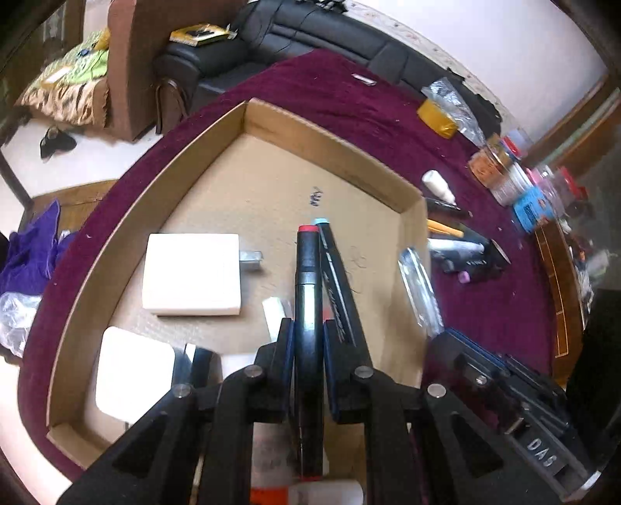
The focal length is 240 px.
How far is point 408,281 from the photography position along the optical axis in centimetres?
13.5

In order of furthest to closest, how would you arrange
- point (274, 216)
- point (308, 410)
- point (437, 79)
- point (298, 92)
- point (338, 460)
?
1. point (437, 79)
2. point (298, 92)
3. point (274, 216)
4. point (338, 460)
5. point (308, 410)

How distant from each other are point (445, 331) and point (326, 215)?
13.5 centimetres

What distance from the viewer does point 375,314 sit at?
18.5 centimetres

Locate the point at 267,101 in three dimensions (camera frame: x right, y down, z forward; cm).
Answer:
(-5.1, -20.1, 24.8)

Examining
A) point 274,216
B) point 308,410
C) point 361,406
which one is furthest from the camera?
point 274,216

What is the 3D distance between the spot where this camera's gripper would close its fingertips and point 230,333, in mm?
49

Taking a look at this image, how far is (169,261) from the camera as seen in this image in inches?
4.52

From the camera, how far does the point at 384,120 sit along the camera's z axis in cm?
35.1

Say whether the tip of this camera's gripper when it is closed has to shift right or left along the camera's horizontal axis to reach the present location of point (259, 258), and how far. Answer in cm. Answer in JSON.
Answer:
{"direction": "left", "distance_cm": 2.9}

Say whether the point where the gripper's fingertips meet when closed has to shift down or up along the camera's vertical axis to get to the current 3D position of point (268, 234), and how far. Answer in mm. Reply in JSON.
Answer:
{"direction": "up", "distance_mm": 55}

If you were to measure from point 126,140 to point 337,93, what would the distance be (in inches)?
50.81

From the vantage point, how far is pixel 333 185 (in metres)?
0.226

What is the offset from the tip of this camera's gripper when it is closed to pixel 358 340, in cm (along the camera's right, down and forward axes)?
(3.3, 1.7, 1.9)

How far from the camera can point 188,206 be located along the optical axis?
6.34 inches

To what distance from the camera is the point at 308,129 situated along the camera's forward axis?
19.9cm

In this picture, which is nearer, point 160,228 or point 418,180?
point 160,228

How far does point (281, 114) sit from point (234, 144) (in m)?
0.053

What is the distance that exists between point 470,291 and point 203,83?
1199mm

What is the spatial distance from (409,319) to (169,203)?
0.199m

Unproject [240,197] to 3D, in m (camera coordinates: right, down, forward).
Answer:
(-0.054, -0.051, 0.180)

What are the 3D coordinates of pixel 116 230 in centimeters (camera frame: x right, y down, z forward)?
(-10.6, -1.7, 10.0)

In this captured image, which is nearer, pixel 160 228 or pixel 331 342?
pixel 331 342

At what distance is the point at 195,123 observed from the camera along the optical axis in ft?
0.640

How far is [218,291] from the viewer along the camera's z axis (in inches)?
4.76

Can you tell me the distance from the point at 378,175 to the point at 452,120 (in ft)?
1.397

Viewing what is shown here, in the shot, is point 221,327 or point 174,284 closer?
point 174,284
